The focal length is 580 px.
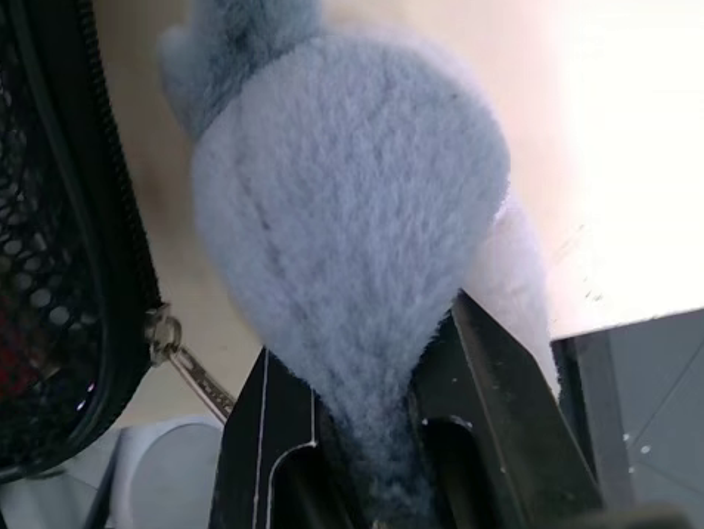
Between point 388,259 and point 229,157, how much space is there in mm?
23

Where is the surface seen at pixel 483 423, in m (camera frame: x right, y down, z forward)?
(0.013, 0.016, 0.060)

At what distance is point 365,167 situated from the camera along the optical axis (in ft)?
0.216

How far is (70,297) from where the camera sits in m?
0.111

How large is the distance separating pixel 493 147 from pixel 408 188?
13 mm

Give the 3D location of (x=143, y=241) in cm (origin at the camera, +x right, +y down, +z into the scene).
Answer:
(-4.2, -0.5, 11.5)

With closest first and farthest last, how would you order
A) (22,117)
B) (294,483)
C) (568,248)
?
(294,483) < (22,117) < (568,248)

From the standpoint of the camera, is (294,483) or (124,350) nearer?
(294,483)

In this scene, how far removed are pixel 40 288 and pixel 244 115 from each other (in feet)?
0.218

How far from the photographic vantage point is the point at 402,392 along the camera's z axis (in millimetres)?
65

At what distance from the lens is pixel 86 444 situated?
0.120m

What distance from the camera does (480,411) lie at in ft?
0.198

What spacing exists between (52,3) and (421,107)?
6.9cm

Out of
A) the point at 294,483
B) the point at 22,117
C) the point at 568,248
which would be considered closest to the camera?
the point at 294,483

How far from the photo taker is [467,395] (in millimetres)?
62

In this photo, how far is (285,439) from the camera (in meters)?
0.062

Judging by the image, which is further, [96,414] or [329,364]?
[96,414]

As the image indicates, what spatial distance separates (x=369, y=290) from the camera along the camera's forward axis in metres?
0.065

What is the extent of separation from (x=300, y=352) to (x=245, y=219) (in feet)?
0.054

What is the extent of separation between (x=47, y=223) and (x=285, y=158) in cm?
6.4

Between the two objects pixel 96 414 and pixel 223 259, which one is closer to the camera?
pixel 223 259

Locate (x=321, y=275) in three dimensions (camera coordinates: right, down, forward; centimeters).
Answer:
(-0.4, 0.1, 6.6)

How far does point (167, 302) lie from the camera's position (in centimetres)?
12.0
